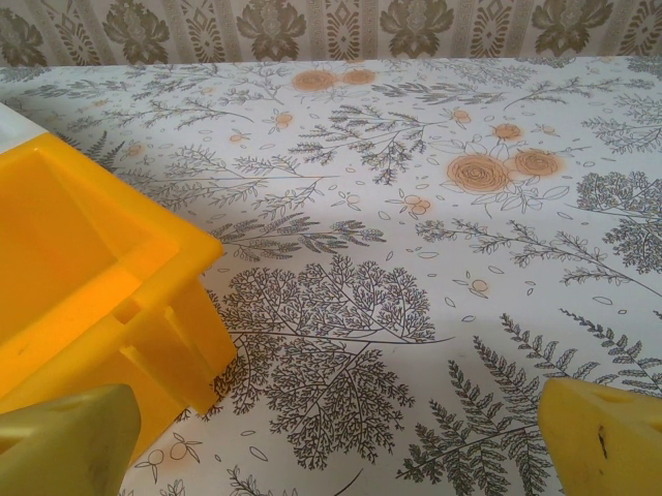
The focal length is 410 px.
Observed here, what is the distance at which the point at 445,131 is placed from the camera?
30.1cm

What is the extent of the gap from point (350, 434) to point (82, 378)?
4.00 inches

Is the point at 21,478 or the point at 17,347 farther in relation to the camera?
the point at 17,347

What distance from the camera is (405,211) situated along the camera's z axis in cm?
24.8

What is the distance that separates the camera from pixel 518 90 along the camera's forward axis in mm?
334

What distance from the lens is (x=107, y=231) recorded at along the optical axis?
0.638ft

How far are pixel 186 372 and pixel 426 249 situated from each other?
13.9 centimetres

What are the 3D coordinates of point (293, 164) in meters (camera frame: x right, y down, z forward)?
(-0.029, -0.058, 0.285)

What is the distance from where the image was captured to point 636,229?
22.6 cm

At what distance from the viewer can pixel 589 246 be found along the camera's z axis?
8.70 inches

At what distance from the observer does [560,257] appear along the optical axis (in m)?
0.217

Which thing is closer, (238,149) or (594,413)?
(594,413)

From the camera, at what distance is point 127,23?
0.399m

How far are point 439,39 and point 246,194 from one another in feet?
0.879

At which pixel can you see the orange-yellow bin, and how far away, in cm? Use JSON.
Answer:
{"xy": [93, 258], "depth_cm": 21.8}

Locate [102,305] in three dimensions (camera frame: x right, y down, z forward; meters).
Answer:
(-0.121, 0.030, 0.210)

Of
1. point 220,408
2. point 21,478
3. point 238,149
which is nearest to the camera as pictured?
point 21,478

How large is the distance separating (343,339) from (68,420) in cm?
13.1
